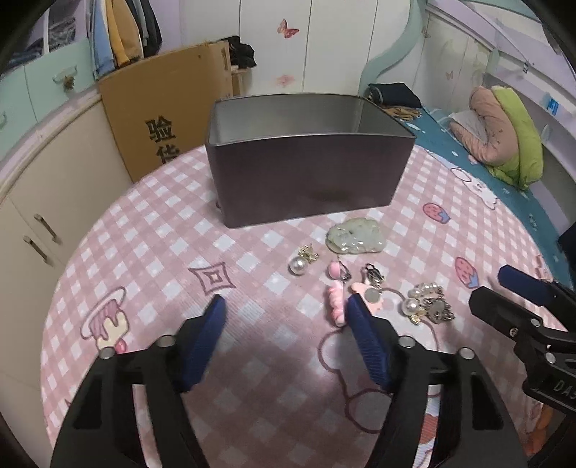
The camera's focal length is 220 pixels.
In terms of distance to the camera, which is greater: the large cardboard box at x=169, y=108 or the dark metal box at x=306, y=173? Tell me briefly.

The large cardboard box is farther.

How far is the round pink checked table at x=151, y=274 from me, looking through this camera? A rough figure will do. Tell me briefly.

Maybe 13 centimetres.

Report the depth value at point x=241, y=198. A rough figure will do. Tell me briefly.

Roughly 14 centimetres from the viewpoint.

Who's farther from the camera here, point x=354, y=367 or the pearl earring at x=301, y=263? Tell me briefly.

The pearl earring at x=301, y=263 lies farther out.

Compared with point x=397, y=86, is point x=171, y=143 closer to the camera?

yes

